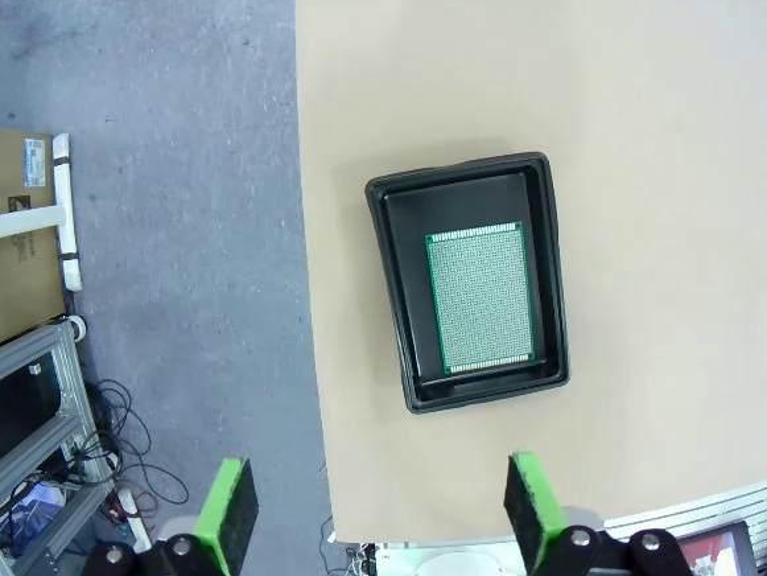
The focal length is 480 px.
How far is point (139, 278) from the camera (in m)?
1.30
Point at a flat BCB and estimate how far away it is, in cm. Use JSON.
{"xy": [485, 297], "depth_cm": 38.6}
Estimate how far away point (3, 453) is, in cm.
118.4
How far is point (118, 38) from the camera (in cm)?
109.3
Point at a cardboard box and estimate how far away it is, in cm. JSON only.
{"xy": [4, 160], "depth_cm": 96.8}
